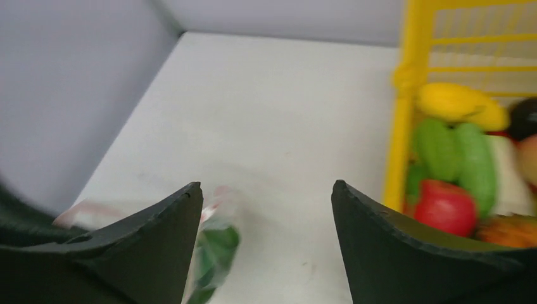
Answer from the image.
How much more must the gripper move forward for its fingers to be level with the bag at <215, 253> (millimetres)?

43

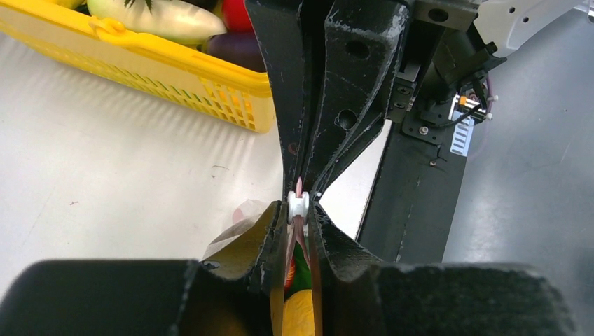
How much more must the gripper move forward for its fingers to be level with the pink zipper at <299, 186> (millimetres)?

11

